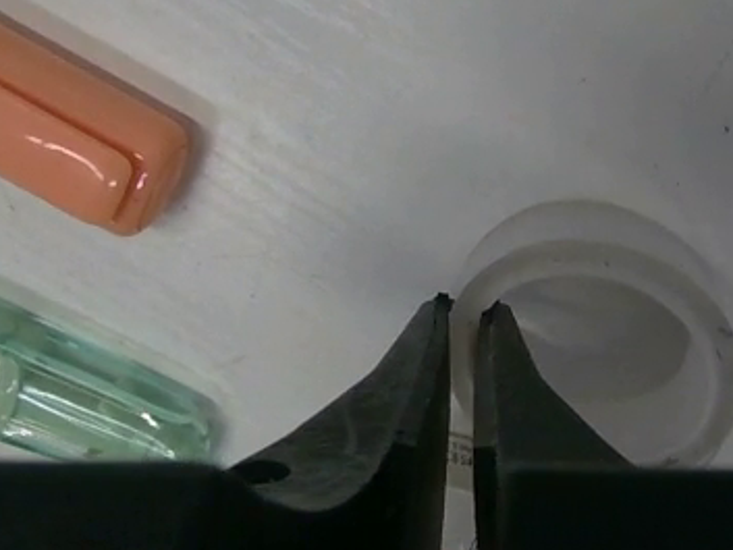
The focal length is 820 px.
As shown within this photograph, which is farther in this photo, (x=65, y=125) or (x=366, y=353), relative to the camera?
(x=366, y=353)

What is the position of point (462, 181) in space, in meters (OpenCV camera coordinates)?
(0.018, -0.017, 0.149)

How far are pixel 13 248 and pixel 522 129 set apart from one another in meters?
0.10

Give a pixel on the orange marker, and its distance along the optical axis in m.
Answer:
(23, 121), 0.142 m

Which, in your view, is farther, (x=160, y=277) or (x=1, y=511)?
(x=160, y=277)

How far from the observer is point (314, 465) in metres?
0.08

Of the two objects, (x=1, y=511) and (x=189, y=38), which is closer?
(x=1, y=511)

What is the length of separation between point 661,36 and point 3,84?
110mm

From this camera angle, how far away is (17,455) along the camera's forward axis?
0.19 m

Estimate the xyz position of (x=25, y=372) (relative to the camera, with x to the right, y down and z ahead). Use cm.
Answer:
(-6.5, 1.8, 17.0)

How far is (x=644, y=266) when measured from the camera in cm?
14.4

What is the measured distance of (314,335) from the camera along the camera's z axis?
16.8 cm

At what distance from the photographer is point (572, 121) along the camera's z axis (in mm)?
141

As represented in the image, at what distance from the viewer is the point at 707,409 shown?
0.14 m

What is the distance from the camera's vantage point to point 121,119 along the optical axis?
0.14 metres

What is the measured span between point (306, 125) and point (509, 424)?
0.08 meters

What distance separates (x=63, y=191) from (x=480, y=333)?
0.242 ft

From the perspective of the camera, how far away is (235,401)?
0.18 metres

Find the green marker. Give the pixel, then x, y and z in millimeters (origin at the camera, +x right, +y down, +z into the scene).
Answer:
(3, 360), at (-69, 16, 170)

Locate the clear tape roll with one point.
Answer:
[607, 235]
